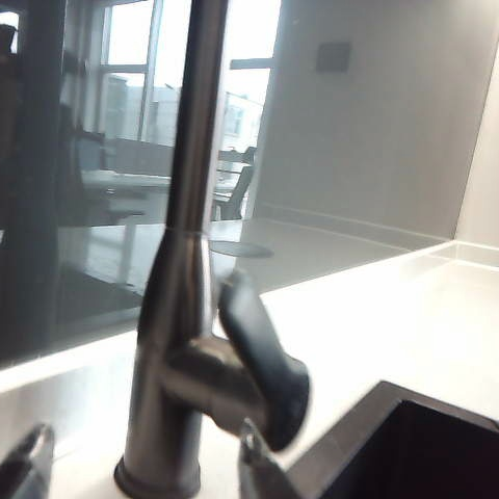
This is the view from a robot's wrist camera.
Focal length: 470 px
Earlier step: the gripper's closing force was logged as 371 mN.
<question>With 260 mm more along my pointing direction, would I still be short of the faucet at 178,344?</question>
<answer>nope</answer>
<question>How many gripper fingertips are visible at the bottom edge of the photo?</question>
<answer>Two fingertips.</answer>
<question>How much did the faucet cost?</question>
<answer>I can't tell the faucet's price from a photo.</answer>
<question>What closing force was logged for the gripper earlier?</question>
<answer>371 mN</answer>
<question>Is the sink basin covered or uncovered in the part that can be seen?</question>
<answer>The visible part of the sink basin is uncovered.</answer>
